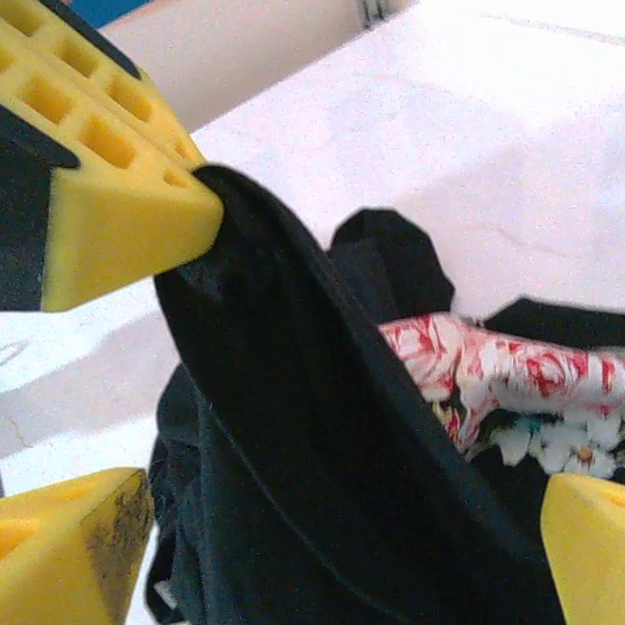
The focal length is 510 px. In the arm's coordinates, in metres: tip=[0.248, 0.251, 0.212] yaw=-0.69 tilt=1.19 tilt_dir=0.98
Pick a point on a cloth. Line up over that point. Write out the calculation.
Cloth: at (468, 370)
Spot straight below the gripper: below the image
Error right in the image ≈ 0.030 m
Error up in the image ≈ 0.086 m
Image right, in the arm's axes = (cos(yaw), sin(yaw)) = (cos(-0.69), sin(-0.69)) = (0.771, -0.637)
Image up, in the arm's axes = (-sin(yaw), cos(yaw)) = (0.637, 0.771)
Move = error right × image right + error up × image up = 0.030 × (0.771, -0.637) + 0.086 × (0.637, 0.771) = (0.078, 0.047) m
Target = tip + move = (0.248, 0.251) + (0.078, 0.047) = (0.326, 0.298) m
Length of the move = √(0.078² + 0.047²) = 0.091 m
Lined up before moving (within 0.02 m)? 0.091 ≥ 0.02, so no
